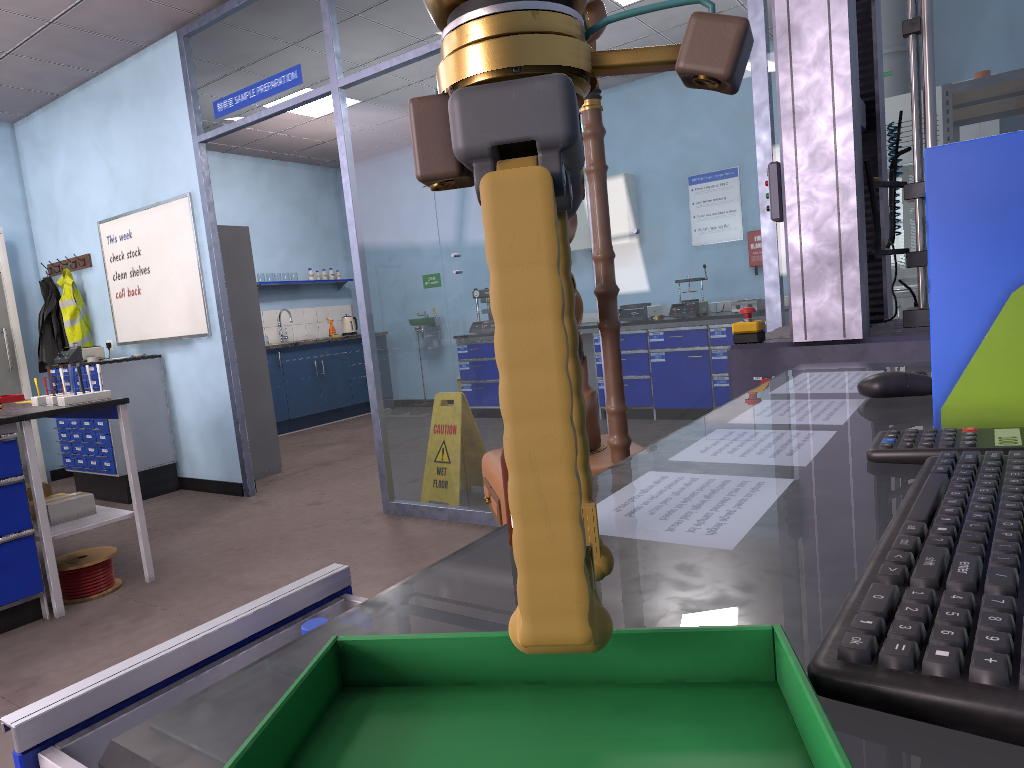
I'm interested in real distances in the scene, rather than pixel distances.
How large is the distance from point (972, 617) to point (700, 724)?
0.151m

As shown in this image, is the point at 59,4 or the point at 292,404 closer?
the point at 59,4

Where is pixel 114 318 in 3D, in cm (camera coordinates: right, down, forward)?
(-290.8, -47.9, 505.4)

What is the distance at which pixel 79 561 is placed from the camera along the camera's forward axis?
2915mm

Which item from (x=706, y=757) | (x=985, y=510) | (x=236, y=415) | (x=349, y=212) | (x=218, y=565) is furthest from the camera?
(x=236, y=415)

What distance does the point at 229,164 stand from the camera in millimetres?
7094

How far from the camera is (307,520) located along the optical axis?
12.370ft

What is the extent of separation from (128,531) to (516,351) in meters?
4.326

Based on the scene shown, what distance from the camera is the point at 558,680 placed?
0.334 metres

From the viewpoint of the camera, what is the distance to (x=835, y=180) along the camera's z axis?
62.14 inches

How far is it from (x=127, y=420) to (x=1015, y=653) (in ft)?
10.697

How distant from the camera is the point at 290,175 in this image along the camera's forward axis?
7713mm

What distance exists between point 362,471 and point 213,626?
4.250 metres

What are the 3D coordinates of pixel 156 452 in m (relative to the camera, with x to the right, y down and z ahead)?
(-2.432, 0.469, 4.727)

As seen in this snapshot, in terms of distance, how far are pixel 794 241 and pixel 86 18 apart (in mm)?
4190

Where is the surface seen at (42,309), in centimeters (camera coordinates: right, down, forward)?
(-370.0, -58.7, 544.5)

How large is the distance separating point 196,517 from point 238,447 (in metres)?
0.533

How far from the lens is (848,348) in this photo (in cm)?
161.9

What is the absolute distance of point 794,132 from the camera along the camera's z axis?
5.286ft

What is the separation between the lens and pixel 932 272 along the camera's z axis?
2.446 feet

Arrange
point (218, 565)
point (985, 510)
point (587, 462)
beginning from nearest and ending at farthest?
point (587, 462) → point (985, 510) → point (218, 565)

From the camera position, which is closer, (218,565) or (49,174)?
(218,565)

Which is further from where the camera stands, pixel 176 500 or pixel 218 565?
pixel 176 500
